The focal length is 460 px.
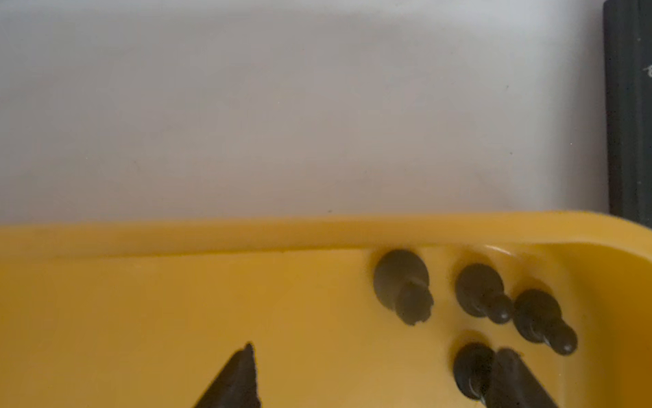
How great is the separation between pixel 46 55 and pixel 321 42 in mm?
88

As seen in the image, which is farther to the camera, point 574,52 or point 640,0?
point 574,52

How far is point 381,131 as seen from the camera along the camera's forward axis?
0.154 meters

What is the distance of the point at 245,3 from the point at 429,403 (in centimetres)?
13.7

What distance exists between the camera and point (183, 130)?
0.508 feet

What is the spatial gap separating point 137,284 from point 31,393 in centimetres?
4.2

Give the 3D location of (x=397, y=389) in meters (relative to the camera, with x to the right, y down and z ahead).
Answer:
(0.025, 0.055, 0.161)

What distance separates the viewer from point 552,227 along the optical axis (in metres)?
0.090

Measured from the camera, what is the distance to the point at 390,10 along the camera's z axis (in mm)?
148

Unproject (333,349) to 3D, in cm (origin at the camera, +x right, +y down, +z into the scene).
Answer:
(0.4, 4.2, 15.9)

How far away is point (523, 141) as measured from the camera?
0.153m

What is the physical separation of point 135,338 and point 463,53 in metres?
0.136

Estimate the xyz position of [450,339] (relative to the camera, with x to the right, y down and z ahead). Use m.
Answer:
(0.042, 0.040, 0.158)

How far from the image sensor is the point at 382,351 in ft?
0.522

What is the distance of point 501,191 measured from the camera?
15.5cm

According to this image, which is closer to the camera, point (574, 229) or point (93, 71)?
point (574, 229)

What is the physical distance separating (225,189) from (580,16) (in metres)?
0.135

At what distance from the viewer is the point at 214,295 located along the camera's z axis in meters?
0.158

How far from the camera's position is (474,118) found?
0.499 ft

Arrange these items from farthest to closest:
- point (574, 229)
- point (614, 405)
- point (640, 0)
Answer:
point (614, 405) → point (640, 0) → point (574, 229)

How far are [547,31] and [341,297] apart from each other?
110mm

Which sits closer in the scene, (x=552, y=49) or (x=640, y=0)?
(x=640, y=0)

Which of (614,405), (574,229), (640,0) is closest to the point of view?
(574,229)
